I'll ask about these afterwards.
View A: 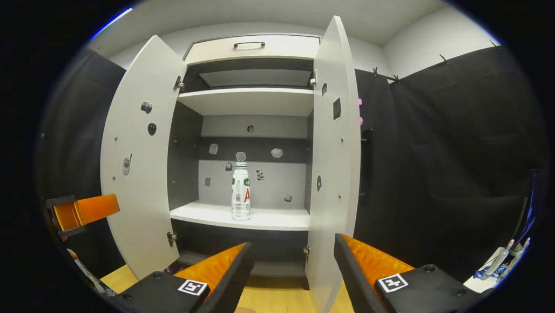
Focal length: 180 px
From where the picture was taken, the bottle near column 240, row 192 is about 52.7 cm away.
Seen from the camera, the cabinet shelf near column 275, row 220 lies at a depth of 55.7 cm.
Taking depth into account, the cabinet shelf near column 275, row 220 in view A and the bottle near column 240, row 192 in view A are 16.4 cm apart.
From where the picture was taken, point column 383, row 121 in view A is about 97.2 cm away.
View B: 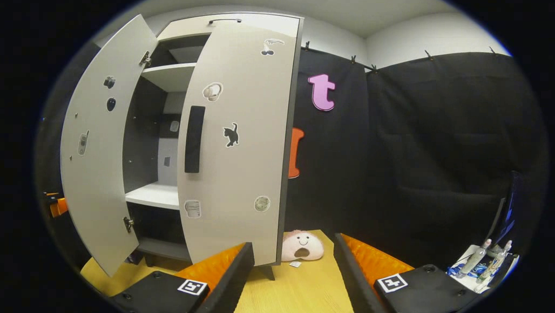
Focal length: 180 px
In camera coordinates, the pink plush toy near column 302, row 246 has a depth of 60.7 cm.
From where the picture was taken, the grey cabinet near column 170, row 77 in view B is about 47.3 cm away.
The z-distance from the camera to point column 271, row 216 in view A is 59.9 cm.
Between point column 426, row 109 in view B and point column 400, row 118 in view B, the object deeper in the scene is point column 400, row 118 in view B.
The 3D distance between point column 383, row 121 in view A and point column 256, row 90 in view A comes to 88.9 cm.
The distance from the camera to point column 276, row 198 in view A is 79.6 cm.
